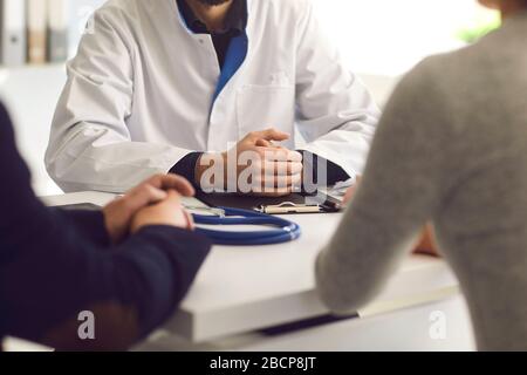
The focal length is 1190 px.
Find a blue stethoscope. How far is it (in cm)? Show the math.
Location: (246, 219)
Edge pixels: (194, 222), (300, 233)
Apparent span = √((300 − 194)² + (233 − 222)²) = 107 px
Actual span ≈ 16.3 cm
Depth = focal length × actual span ÷ apparent span = 1190 × 16.3 ÷ 107 = 181.3 cm
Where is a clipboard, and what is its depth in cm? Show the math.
Location: (273, 203)
Edge pixels: (196, 197), (342, 206)
Apparent span = √((342 − 196)² + (206 − 197)²) = 146 px
Actual span ≈ 25.5 cm
Depth = focal length × actual span ÷ apparent span = 1190 × 25.5 ÷ 146 = 207.8 cm
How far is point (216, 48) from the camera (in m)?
2.651
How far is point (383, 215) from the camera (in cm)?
148.9
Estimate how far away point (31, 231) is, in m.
1.402
